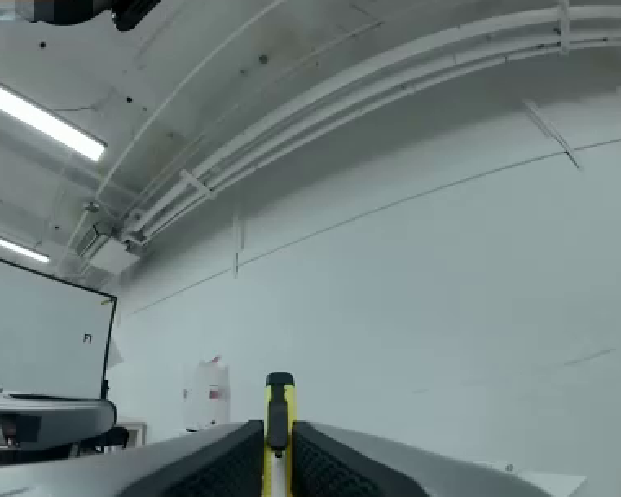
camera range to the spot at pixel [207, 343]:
1.747 m
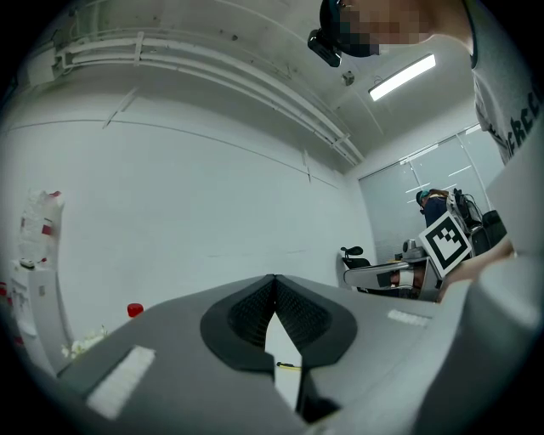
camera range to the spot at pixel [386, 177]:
1.820 m
